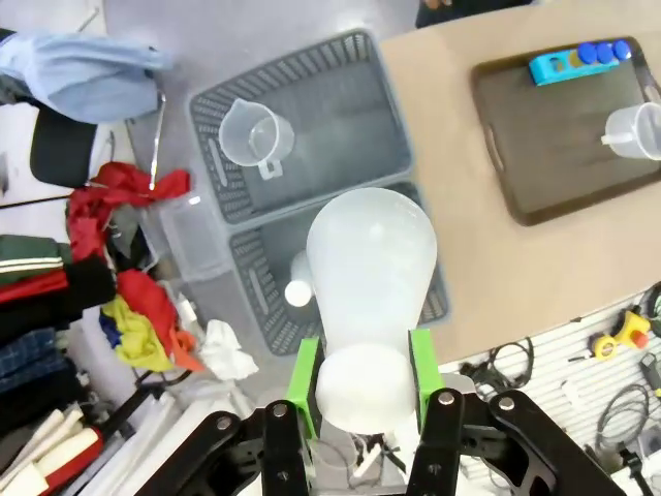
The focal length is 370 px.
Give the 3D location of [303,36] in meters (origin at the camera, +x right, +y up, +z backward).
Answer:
(-0.132, 0.928, -1.418)

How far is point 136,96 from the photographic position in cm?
136.9

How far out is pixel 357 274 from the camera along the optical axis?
172 millimetres

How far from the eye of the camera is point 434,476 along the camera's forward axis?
74 mm

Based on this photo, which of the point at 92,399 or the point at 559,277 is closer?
the point at 559,277

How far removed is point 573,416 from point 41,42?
2.048m

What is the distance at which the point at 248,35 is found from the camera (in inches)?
56.91

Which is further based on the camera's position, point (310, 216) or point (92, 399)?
point (92, 399)

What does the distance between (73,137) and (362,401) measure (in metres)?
1.665

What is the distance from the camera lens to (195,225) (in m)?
1.570

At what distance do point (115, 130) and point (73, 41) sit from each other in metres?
0.700

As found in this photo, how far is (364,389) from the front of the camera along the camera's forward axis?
0.122 meters

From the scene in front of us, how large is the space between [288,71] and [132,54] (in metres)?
1.122

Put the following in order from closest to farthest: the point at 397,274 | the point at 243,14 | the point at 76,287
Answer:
the point at 397,274 → the point at 76,287 → the point at 243,14

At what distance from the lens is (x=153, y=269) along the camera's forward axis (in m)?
1.686

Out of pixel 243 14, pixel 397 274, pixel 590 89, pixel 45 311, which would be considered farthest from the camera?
pixel 243 14

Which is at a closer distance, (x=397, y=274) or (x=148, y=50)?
(x=397, y=274)

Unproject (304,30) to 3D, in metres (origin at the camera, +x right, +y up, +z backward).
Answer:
(-0.128, 0.957, -1.412)

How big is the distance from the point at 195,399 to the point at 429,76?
195.6 centimetres

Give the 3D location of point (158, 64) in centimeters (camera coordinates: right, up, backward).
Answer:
(-75.6, 81.5, -135.2)

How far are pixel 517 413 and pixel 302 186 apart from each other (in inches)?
23.26

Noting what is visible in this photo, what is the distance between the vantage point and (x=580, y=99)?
534 mm

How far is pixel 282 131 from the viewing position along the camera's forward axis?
0.545 m
